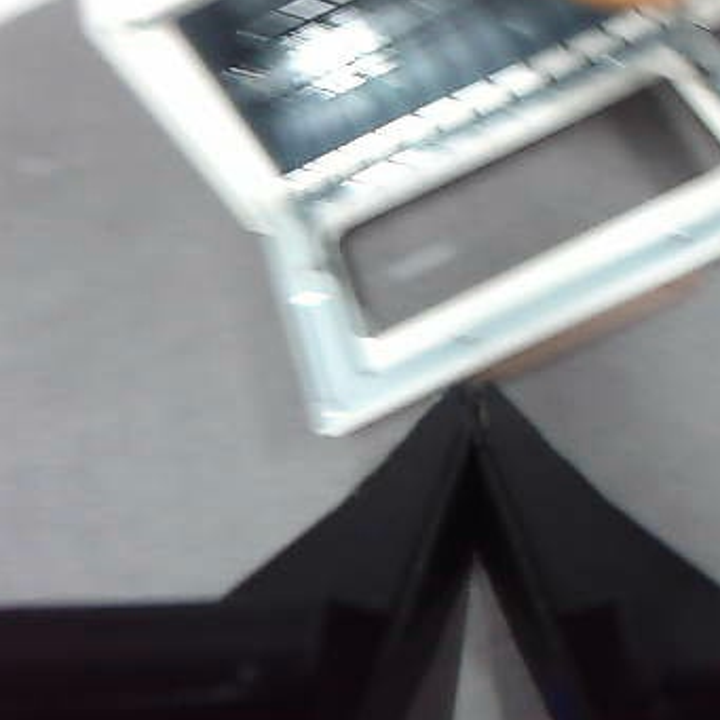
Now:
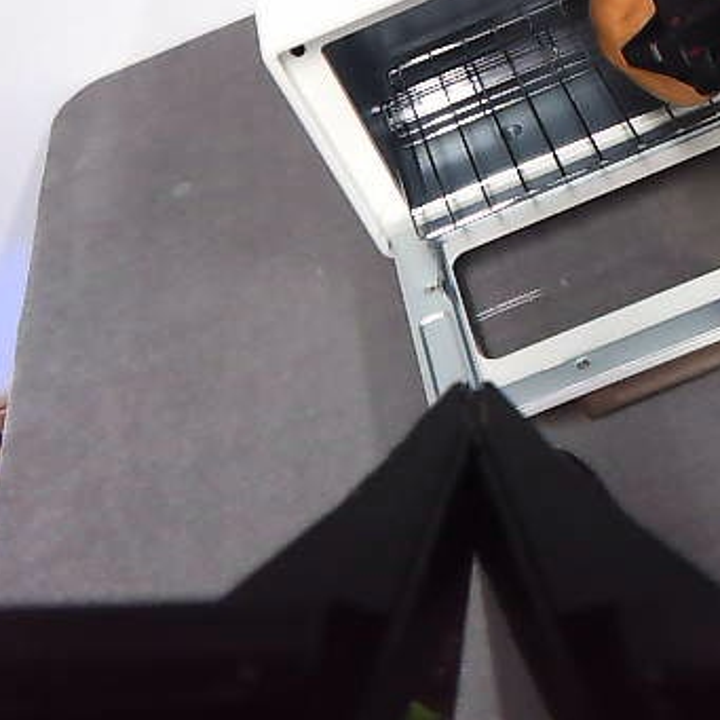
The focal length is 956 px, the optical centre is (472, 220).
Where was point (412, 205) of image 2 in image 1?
[285, 177]
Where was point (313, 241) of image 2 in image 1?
[185, 219]
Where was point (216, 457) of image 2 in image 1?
[92, 456]
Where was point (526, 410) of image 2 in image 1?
[416, 390]
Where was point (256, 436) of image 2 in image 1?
[134, 431]
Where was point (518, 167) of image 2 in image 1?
[395, 133]
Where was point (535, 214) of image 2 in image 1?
[418, 184]
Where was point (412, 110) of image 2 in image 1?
[277, 76]
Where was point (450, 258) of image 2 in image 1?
[332, 232]
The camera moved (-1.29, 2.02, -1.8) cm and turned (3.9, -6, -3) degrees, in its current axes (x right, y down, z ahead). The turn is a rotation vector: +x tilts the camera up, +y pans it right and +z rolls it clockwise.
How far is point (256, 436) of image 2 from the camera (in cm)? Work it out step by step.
Same point in image 1: (134, 431)
Lens distortion: small
Corrected for the turn = (134, 431) rotated by (-3.9, 6, 3) degrees = (226, 477)
Disparity in y = 477 - 436 = 41 px
Pixels from centre = 477 - 220 = 257 px
Depth = (focal length · move down - pixels from centre · move ahead) / disparity = (956 · 2.02 - 257 · (-1.8)) / 41 = (1931.12 - (-462.6)) / 41 = 2393.72 / 41 = 58.4 cm
